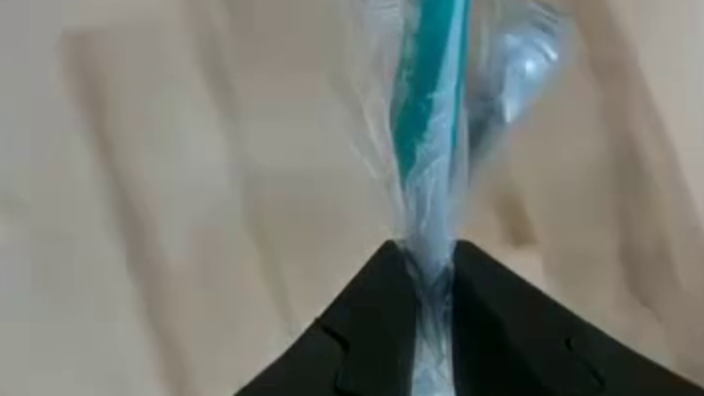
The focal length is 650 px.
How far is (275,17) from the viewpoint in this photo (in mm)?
211

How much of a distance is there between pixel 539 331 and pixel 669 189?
0.166 m

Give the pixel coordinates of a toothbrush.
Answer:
(433,33)

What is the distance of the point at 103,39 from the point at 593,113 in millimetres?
163

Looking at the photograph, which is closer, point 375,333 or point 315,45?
point 375,333

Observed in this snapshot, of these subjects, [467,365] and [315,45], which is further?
[315,45]

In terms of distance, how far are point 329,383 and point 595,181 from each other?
0.174 metres

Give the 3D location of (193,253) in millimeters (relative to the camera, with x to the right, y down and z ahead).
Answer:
(-52, 18, 217)

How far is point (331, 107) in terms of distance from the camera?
0.699 feet

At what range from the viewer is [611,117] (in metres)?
0.213

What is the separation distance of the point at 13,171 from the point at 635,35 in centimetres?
21.0

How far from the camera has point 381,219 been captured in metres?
0.215

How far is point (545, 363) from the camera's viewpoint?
66 millimetres

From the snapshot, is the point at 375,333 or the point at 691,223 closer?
the point at 375,333

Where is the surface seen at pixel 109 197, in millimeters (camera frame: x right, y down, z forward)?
(-79, 0, 216)

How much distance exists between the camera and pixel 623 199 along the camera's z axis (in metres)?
0.214

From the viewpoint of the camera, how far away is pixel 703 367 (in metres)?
0.218

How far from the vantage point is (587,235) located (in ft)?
0.706
